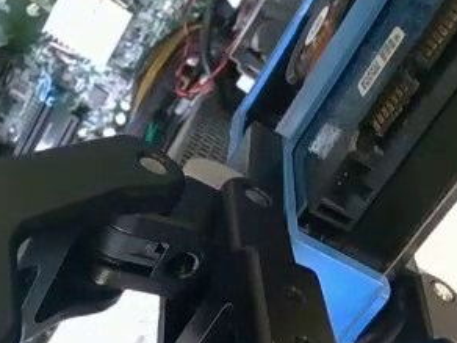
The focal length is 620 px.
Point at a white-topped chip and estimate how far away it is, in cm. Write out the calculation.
Pixel: (88, 22)
Opposite edges: (56, 3), (119, 41)
Apparent size = sqrt((119 - 56)**2 + (41 - 3)**2) = 74 px
Actual size ~ 4.5 cm
Depth = focal length * actual size / apparent size = 620 * 4.5 / 74 = 37.7 cm
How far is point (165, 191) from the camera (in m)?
0.103
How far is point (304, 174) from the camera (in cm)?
13.7
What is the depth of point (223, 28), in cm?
36.0
